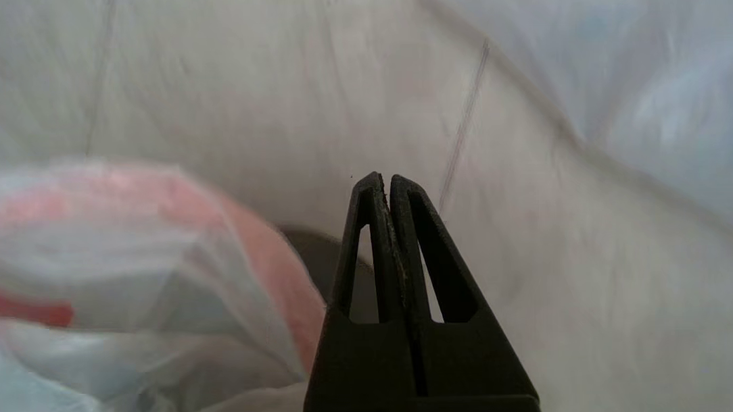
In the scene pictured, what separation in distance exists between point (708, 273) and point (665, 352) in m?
0.066

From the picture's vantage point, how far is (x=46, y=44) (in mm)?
355

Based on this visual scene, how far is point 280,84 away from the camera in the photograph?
13.05 inches

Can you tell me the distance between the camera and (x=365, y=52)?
1.033ft

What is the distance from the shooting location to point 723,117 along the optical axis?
0.228 meters

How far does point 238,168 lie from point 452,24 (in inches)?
7.61

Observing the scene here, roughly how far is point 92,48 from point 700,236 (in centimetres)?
48.9

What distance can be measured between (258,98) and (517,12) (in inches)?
7.61

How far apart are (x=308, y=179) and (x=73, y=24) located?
0.239 meters

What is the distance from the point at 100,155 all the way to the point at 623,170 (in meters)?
0.408

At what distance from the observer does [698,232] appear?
1.008ft

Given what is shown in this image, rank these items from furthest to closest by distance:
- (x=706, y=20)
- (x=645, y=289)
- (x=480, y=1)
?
(x=645, y=289) > (x=480, y=1) > (x=706, y=20)

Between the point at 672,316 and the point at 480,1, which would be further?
the point at 672,316

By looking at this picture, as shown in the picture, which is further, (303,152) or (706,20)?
(303,152)

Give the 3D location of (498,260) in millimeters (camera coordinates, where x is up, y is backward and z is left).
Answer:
(-41, -330, -99)

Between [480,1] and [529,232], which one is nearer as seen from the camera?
[480,1]

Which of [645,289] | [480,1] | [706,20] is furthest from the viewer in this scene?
[645,289]

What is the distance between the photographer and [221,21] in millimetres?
333

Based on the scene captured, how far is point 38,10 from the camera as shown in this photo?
0.353 meters

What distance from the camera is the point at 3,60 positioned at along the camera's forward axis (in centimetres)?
36.1

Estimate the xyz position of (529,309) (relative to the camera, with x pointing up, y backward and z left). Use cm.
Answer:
(-7.9, -33.4, -12.4)

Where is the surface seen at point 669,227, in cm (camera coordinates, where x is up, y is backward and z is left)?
(-1.5, -30.9, -21.4)

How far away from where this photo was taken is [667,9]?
216 mm
